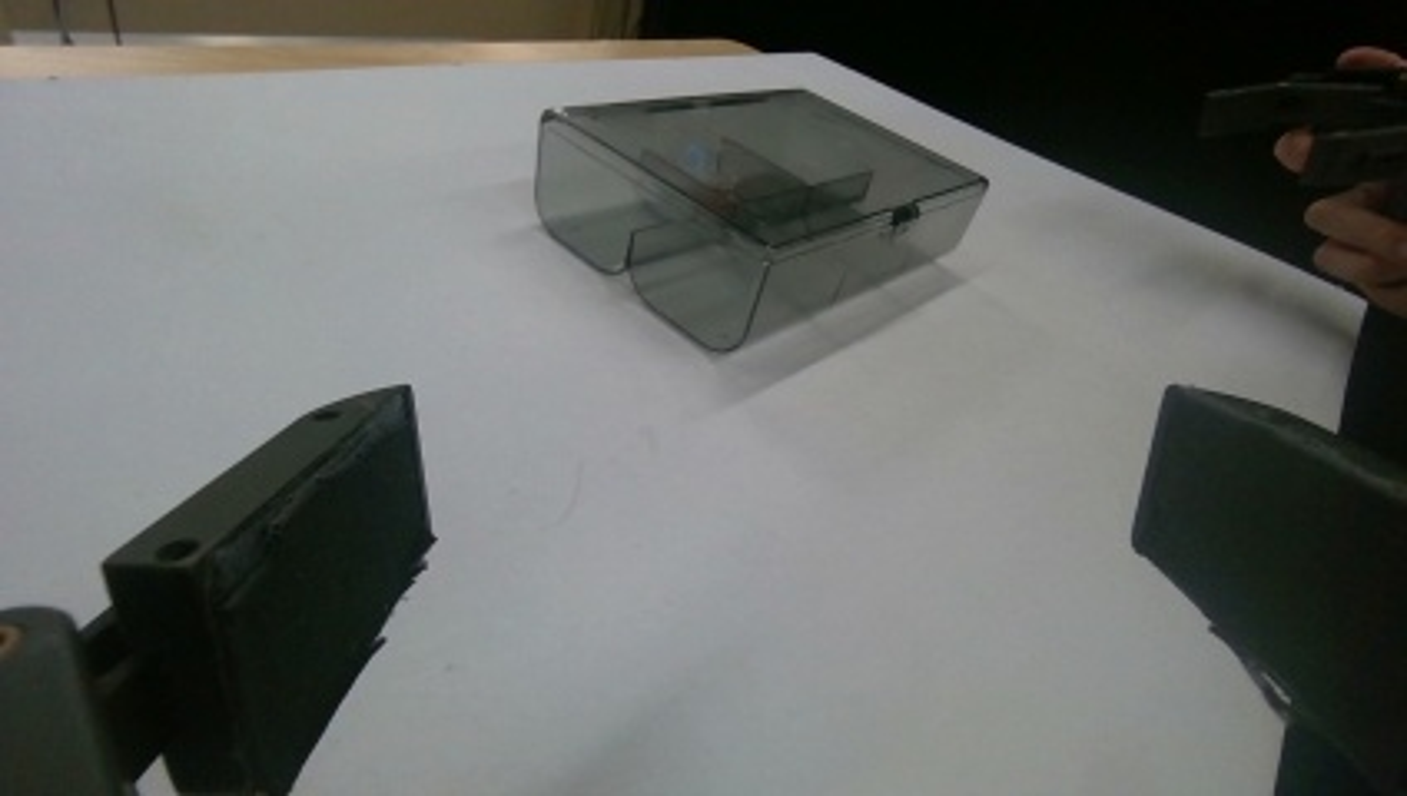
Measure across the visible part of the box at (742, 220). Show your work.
Physical span ≈ 20.5 cm
Endpoints: (551, 234), (978, 204)
Span in pixels = √((978 - 551)² + (234 - 204)²) = 428 px
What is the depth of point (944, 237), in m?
0.35
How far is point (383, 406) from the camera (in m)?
0.08
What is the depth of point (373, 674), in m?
0.15
